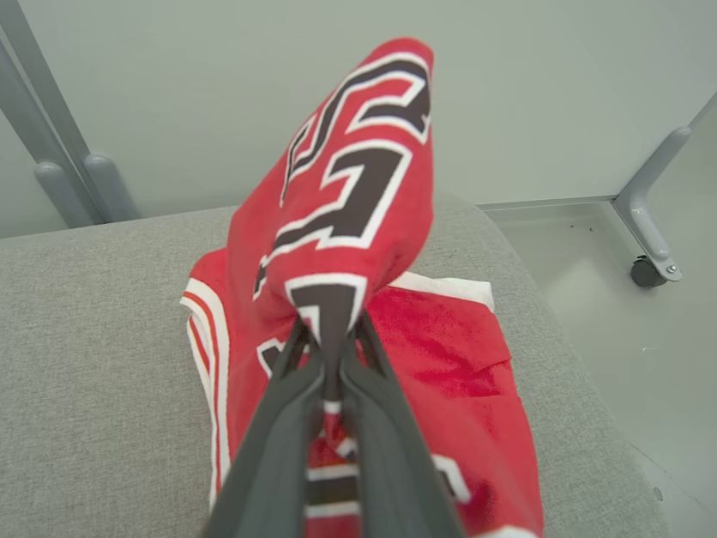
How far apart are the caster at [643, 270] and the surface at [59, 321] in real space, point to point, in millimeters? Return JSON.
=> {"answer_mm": 954}
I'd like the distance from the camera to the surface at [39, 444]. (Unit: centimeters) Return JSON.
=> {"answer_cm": 23.2}
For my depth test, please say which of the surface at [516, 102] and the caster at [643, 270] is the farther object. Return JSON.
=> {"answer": "caster at [643, 270]"}
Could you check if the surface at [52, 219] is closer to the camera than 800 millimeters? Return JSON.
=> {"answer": true}
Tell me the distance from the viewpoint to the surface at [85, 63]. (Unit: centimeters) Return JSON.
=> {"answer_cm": 46.7}
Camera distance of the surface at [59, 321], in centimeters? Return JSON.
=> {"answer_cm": 28.3}
